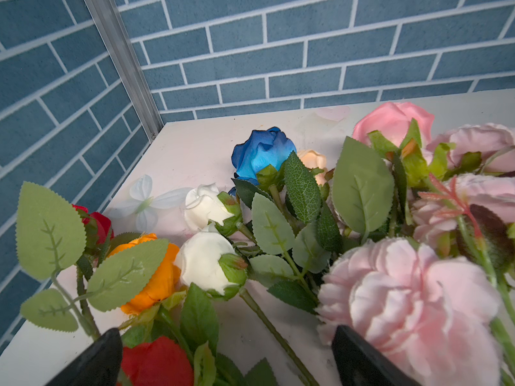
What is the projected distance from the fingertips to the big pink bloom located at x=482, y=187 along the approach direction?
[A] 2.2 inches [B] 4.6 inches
A

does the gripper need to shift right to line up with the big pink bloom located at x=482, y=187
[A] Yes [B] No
A

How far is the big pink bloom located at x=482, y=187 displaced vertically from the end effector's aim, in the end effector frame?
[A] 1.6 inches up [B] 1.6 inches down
A

